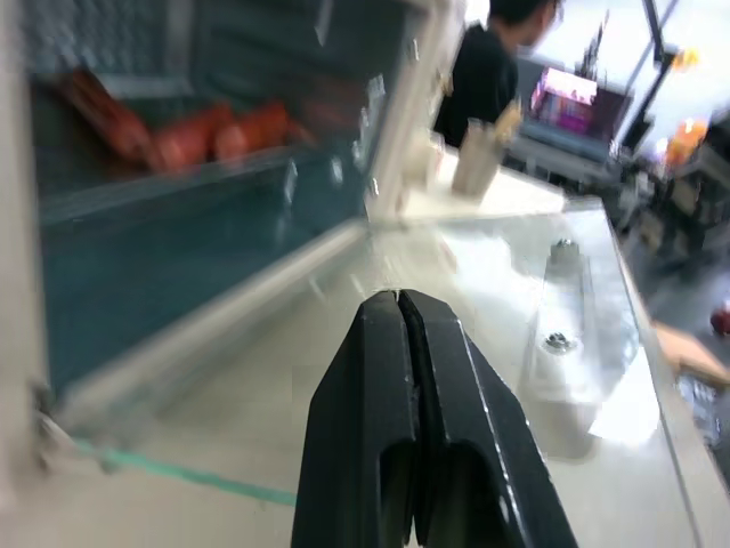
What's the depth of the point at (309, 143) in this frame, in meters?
I'd say 0.373 m.
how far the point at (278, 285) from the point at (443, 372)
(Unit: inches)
Straight line: 9.8 in.
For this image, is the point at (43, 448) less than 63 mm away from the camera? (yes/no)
no
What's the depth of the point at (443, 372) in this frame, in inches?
That's 2.6 in.
